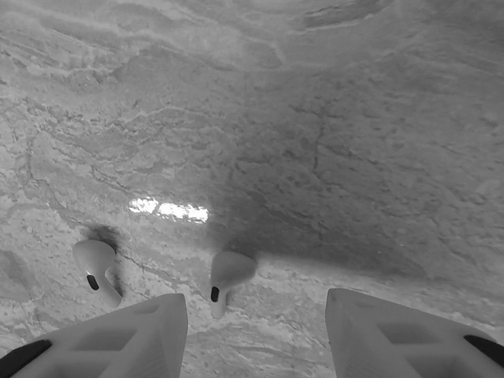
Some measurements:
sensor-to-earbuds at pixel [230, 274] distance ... 11.2 centimeters.
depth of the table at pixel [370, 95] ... 9.5 centimeters.
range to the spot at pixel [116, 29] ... 10.2 centimeters.
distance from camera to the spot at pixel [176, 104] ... 10.6 centimeters.
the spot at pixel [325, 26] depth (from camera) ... 9.1 centimeters.
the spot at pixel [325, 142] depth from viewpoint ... 10.1 centimeters.
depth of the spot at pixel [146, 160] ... 11.4 centimeters.
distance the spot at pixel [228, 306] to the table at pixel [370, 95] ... 9.6 centimeters.
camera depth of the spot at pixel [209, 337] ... 13.3 centimeters.
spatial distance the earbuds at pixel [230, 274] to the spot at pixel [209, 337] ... 4.1 centimeters.
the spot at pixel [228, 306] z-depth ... 12.7 centimeters.
